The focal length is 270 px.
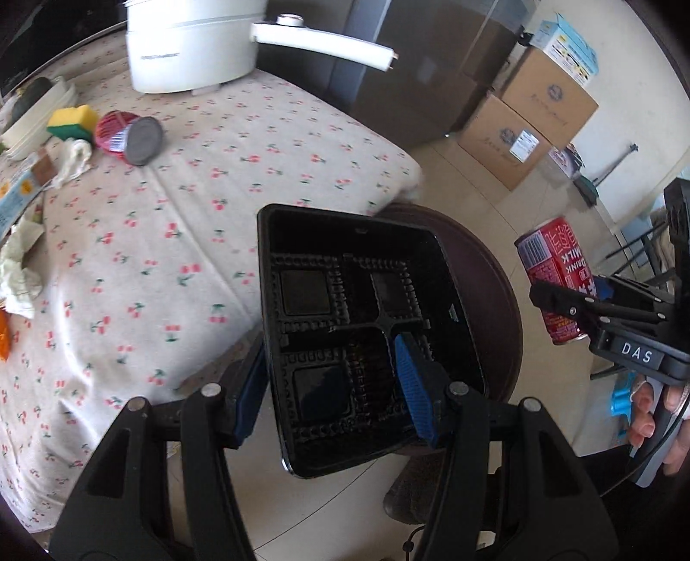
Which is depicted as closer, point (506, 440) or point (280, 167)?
point (506, 440)

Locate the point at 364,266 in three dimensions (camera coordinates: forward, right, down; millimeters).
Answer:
(147, 17, -3)

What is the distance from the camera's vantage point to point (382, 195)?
24.0cm

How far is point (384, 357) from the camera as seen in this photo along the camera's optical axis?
0.120 metres

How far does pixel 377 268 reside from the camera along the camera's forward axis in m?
0.151

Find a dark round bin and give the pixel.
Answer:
(487, 294)

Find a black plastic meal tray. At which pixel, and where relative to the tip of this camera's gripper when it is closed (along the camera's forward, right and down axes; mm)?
(358, 328), offset (-15, 11, -10)

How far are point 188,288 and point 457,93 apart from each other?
0.940m

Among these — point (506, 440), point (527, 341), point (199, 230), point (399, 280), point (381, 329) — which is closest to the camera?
point (506, 440)

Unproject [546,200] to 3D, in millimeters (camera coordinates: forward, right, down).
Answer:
(1065, 1165, -393)

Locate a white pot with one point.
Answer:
(190, 48)

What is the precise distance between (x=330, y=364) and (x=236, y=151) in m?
0.221

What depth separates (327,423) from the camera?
0.106 meters

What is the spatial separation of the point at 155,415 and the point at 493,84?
4.420 ft

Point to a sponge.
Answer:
[73, 121]

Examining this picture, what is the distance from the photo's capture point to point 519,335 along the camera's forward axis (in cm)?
24.5

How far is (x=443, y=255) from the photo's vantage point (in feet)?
0.498

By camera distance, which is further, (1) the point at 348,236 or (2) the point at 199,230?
(2) the point at 199,230

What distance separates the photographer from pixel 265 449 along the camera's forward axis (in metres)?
0.375

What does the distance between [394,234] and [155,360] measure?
16.4 cm

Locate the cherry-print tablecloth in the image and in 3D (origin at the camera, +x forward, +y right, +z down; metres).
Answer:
[216, 181], at (0.207, -0.103, -0.079)

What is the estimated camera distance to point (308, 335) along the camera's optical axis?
0.112 meters
